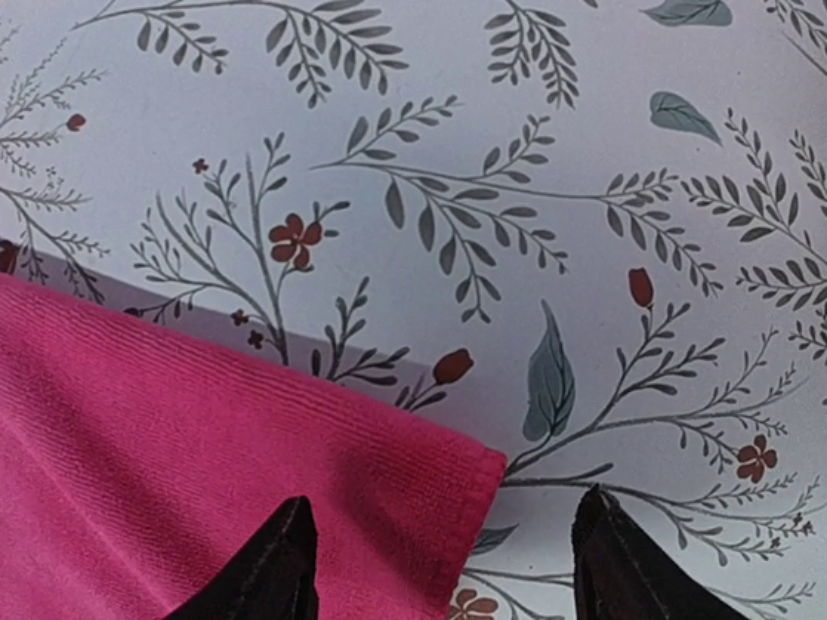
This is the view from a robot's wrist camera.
Aligning the TCP with the pink towel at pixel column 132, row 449 requires a shift to the left.
In the pointing direction, the distance still to close between the jaws and the pink towel is one centimetre.
